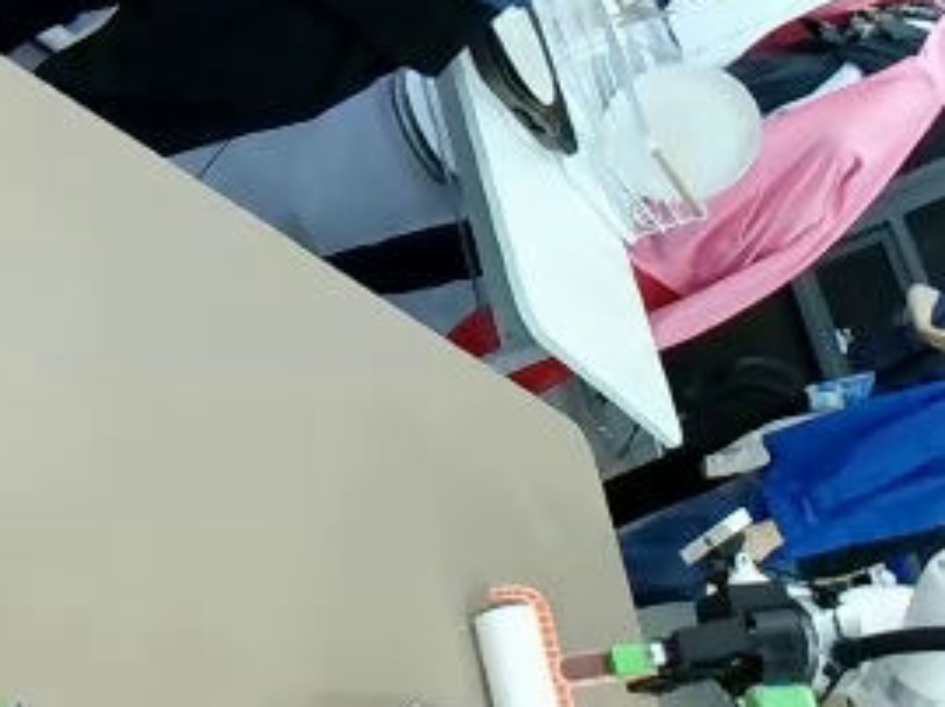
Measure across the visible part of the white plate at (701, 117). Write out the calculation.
True size ≈ 21.8 cm
Edge pixels: (635, 88), (732, 184)
Apparent size = √((732 - 635)² + (184 - 88)²) = 136 px
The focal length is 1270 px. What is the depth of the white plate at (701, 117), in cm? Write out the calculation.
Distance from the camera = focal length · true size / apparent size = 1270 · 21.8 / 136 = 203.6 cm
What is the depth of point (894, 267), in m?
4.48
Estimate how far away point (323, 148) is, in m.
3.16
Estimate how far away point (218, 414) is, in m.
0.71
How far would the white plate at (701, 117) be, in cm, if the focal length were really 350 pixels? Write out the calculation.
Distance from the camera = focal length · true size / apparent size = 350 · 21.8 / 136 = 56.1 cm
